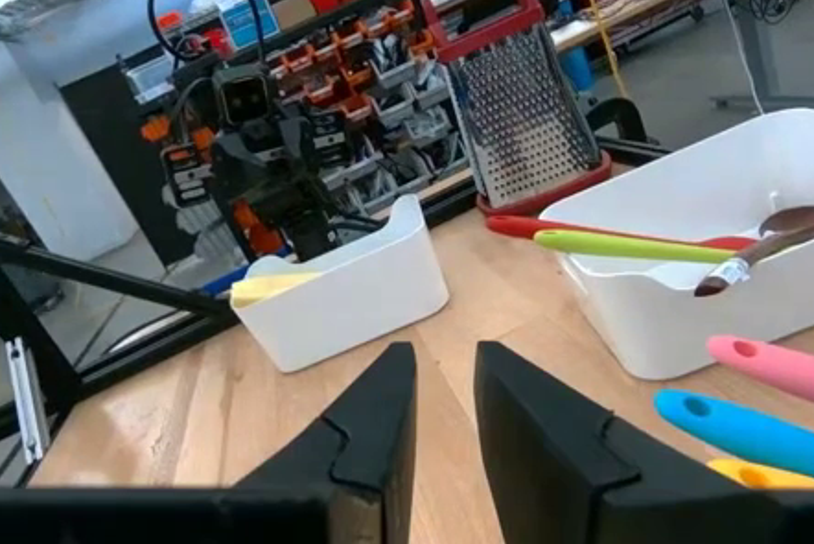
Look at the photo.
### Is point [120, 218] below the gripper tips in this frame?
No.

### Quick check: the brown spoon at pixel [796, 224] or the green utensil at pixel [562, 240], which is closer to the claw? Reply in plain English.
The green utensil is the closer one.

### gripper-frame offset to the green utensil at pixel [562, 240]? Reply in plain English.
Using the gripper's own axes, the move from the fingertips to the green utensil at pixel [562, 240] is 0.096 m right, 0.055 m down and 0.243 m forward.

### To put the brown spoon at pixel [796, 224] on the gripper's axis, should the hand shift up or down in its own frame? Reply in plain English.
To aim directly at the brown spoon at pixel [796, 224], the end effector must shift, in its own frame, down.

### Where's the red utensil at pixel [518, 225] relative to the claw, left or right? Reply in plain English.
The answer is right.

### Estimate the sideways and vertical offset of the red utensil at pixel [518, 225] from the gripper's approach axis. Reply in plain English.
The in-plane displacement from the gripper axis to the red utensil at pixel [518, 225] amounts to 0.073 m right and 0.052 m down.

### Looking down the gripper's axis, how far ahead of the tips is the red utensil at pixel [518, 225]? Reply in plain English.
The red utensil at pixel [518, 225] is 0.262 m ahead.

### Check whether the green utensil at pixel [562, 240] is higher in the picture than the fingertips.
Yes.

